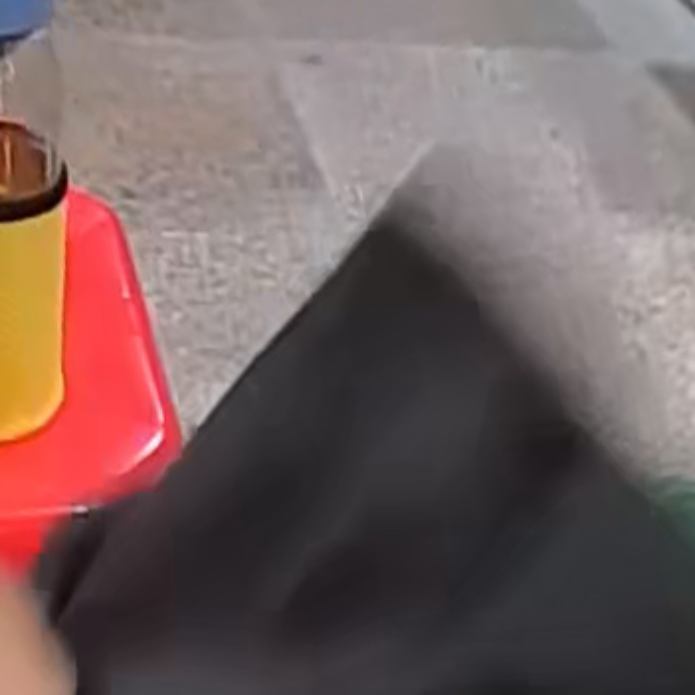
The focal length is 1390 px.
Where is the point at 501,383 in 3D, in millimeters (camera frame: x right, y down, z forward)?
(29, 7, 274)

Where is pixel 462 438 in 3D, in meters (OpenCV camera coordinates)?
(0.023, 0.019, 0.283)

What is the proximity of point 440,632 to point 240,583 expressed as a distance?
0.200ft

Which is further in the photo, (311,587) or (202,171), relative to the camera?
(202,171)

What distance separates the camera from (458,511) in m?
0.287

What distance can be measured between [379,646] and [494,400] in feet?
0.205

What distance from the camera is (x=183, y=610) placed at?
0.337 metres

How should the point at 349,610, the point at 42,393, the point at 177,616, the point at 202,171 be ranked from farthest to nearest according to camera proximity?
the point at 202,171 > the point at 42,393 > the point at 177,616 > the point at 349,610

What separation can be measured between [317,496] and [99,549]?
81mm

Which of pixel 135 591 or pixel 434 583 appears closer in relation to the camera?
pixel 434 583

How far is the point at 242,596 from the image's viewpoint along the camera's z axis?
0.328 m

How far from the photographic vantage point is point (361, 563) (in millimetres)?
305

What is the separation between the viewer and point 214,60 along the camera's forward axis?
6.565ft

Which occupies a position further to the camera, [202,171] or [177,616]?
[202,171]

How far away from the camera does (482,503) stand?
284 millimetres

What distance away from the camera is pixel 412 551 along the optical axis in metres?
0.295

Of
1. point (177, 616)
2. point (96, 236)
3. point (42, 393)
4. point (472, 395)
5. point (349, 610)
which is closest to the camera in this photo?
point (472, 395)

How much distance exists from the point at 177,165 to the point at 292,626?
139.5 centimetres

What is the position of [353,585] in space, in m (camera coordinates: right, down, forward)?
(0.001, 0.052, 0.306)

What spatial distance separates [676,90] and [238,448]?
77.92 inches

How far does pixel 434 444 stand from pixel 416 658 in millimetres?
46

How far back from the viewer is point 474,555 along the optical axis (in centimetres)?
28.5

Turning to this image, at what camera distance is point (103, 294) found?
2.323ft
